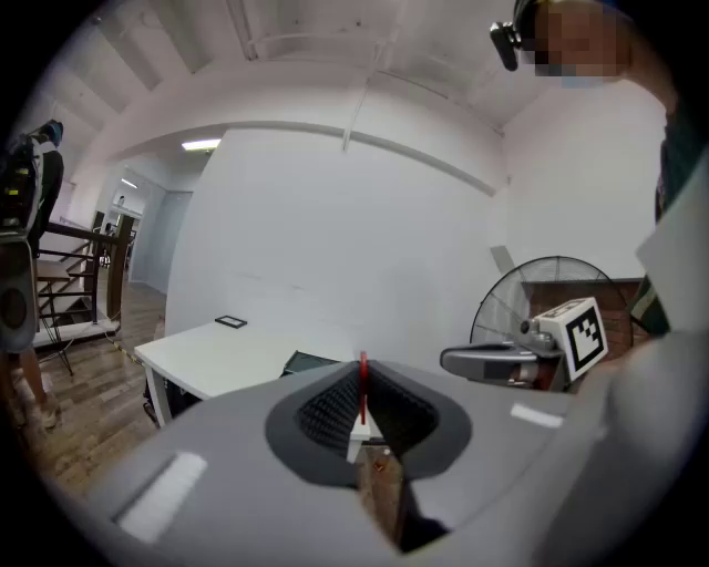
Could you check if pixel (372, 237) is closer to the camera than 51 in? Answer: Yes
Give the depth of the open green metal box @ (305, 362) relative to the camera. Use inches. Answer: 21.0 in
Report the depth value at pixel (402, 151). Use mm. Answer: 977 mm
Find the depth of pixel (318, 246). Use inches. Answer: 36.0 in
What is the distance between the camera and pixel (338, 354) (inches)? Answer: 32.1 in
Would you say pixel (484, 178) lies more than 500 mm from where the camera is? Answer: Yes
